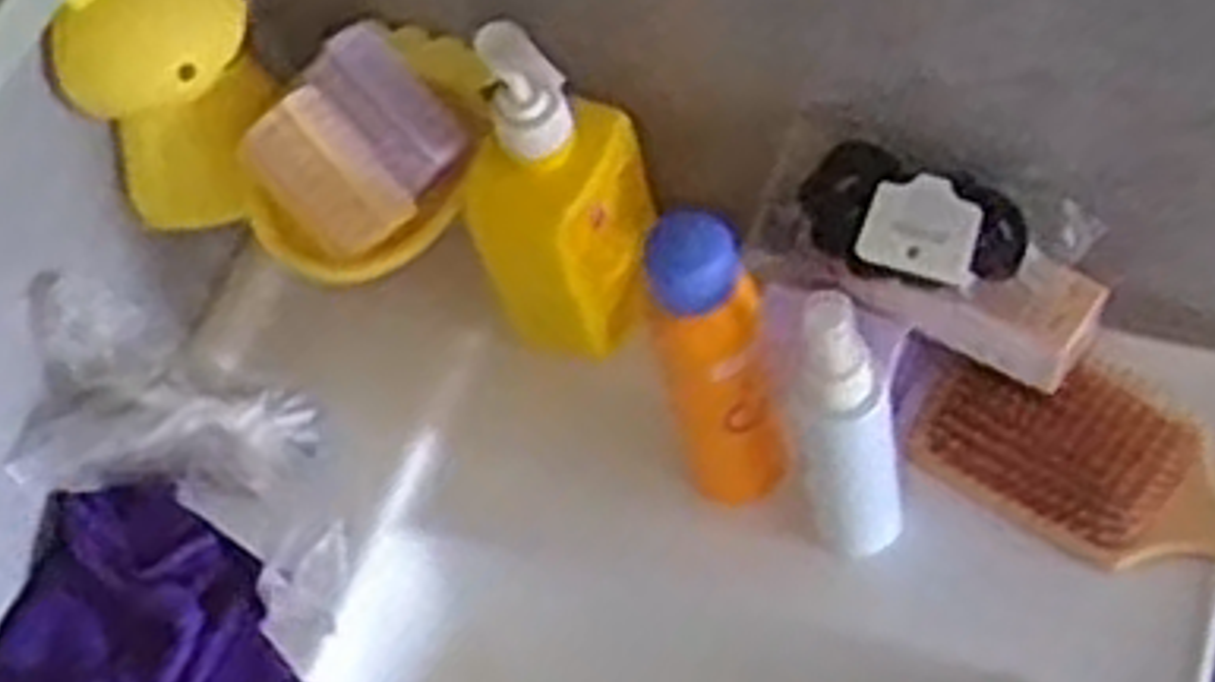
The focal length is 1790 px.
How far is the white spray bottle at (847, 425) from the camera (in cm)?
70.2
